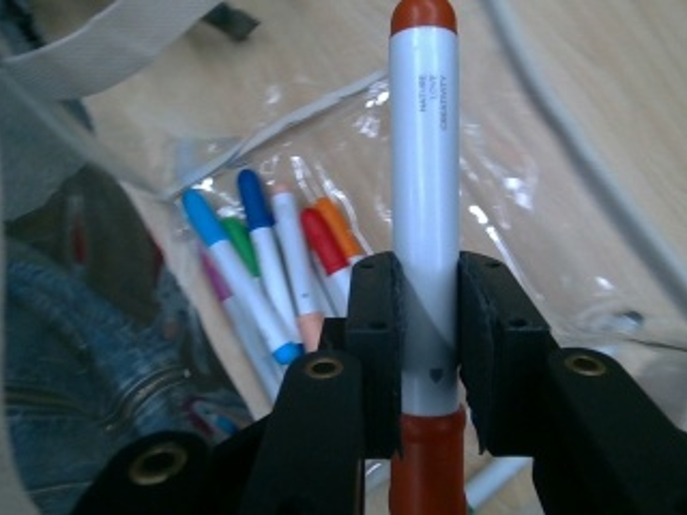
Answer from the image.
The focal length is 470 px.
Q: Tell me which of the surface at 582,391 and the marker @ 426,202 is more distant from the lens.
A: The marker @ 426,202
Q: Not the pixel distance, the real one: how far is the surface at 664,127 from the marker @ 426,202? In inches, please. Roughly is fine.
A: 13 in
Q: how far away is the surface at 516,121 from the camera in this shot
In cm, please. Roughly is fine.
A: 34 cm
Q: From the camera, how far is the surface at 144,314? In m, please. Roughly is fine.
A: 0.36 m
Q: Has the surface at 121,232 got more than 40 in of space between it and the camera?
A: No
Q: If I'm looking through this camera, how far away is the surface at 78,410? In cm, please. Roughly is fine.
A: 31 cm
